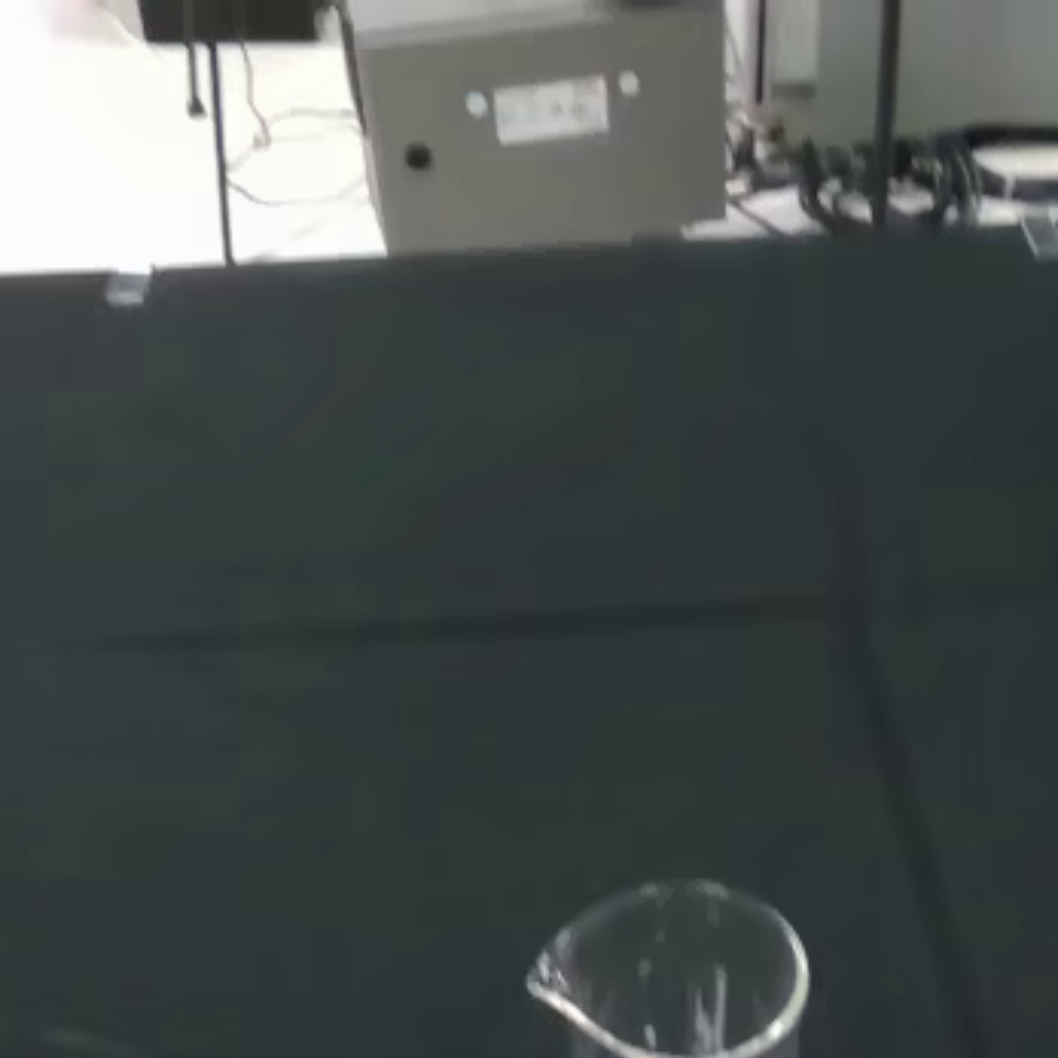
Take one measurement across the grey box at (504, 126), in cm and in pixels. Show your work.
Physical span ~ 43.8 cm
Edges: (367, 126), (724, 126)
Apparent span = 724 - 367 = 357 px
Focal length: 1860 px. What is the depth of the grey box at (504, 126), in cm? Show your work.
Depth = focal length * physical span / apparent span = 1860 * 43.8 / 357 = 228.2 cm
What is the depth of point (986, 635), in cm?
76.9
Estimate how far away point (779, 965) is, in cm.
51.8
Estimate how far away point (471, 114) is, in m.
2.213
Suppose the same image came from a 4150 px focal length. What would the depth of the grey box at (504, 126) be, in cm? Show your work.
Depth = focal length * physical span / apparent span = 4150 * 43.8 / 357 = 509.2 cm
